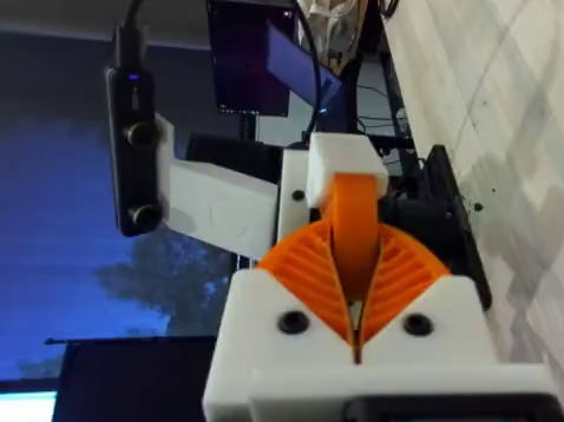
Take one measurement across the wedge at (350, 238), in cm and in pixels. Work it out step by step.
Real size ≈ 2.0 cm
Opposite edges: (331, 240), (380, 235)
Size in the image = √((380 − 331)² + (240 − 235)²) = 49 px
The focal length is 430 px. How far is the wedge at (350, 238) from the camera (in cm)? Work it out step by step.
Distance from the camera = focal length × real size / size in the image = 430 × 2.0 / 49 = 17.6 cm
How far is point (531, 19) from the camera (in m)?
0.35
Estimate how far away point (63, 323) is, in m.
1.81
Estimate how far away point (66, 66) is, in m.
2.51
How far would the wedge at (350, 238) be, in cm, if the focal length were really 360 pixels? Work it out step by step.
Distance from the camera = focal length × real size / size in the image = 360 × 2.0 / 49 = 14.7 cm
